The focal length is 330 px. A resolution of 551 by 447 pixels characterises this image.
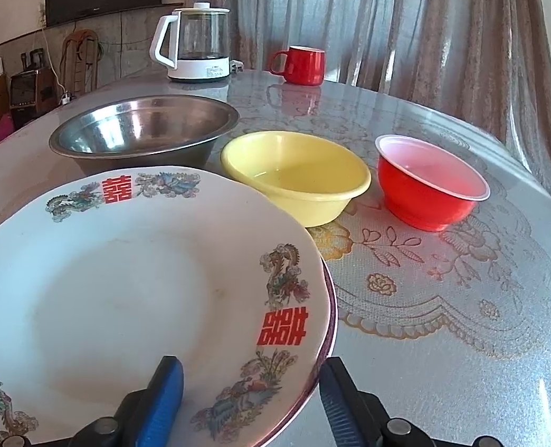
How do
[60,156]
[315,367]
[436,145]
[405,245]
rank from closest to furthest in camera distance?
[315,367] < [405,245] < [60,156] < [436,145]

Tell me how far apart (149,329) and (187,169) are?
112 mm

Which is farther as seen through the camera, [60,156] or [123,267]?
[60,156]

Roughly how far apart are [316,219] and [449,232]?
0.14 m

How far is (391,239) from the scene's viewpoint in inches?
9.94

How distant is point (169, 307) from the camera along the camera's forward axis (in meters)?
0.16

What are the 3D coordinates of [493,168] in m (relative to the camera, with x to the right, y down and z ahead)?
(0.388, -0.114, 0.479)

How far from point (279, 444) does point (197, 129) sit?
0.920 feet

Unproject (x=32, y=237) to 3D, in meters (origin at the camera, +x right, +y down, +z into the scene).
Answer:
(-0.148, 0.002, 0.160)

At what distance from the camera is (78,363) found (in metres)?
0.12

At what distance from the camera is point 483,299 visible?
0.691 ft

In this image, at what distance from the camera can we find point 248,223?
18.5 centimetres

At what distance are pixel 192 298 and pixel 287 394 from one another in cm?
8.3

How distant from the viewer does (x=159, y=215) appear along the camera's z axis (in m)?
0.20

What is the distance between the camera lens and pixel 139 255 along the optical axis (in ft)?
0.60

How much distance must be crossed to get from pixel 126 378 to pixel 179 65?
2.070 feet

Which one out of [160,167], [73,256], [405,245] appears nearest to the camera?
[73,256]

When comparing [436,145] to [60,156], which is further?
[436,145]

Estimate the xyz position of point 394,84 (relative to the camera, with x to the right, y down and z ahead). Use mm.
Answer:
(671, -802, 1629)

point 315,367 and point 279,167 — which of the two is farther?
point 279,167

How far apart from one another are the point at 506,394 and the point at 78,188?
0.31 metres

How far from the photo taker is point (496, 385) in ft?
0.49

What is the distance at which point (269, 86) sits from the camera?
638 mm
